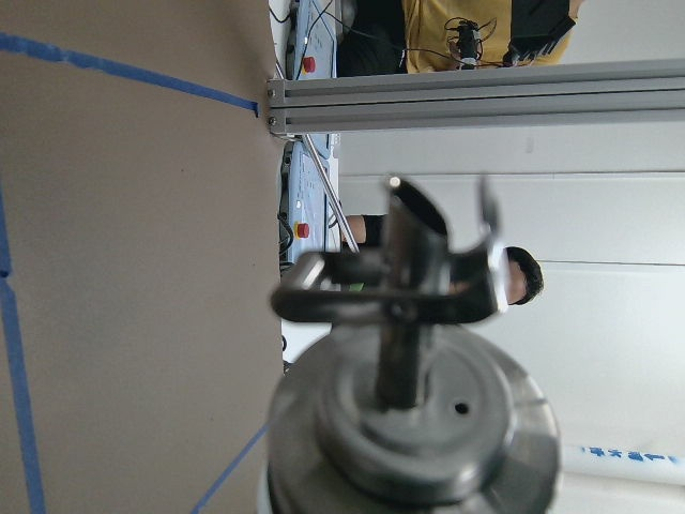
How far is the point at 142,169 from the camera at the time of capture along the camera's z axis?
39.0 cm

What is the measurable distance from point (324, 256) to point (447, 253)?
2.17 inches

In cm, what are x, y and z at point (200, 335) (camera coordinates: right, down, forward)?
(-13.9, 7.8, 48.2)

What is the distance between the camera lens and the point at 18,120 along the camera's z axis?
28.2 cm

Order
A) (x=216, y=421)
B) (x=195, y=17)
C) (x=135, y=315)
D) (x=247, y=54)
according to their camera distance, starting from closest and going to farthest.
(x=135, y=315) < (x=195, y=17) < (x=216, y=421) < (x=247, y=54)

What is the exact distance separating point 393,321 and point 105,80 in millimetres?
300

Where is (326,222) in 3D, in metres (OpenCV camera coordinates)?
(-0.038, -0.076, 1.132)

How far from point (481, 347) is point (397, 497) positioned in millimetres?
67

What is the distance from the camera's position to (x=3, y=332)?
27.7 cm

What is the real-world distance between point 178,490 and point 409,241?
0.407 metres

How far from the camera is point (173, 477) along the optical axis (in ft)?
1.455

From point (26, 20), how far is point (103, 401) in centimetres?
25.1

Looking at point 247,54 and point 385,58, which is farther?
point 385,58

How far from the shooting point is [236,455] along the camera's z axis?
1.850 feet

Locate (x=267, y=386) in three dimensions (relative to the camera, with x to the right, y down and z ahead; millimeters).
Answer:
(-100, 170, 644)

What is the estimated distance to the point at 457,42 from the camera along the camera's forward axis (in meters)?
1.459

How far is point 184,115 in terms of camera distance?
0.445 meters

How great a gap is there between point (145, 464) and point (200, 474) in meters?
0.099

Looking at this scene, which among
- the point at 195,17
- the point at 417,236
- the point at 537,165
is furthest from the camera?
the point at 537,165

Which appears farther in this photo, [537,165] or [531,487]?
[537,165]

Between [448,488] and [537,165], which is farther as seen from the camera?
[537,165]

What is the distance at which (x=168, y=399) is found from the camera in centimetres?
43.3

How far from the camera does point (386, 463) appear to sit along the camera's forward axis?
16.0 centimetres
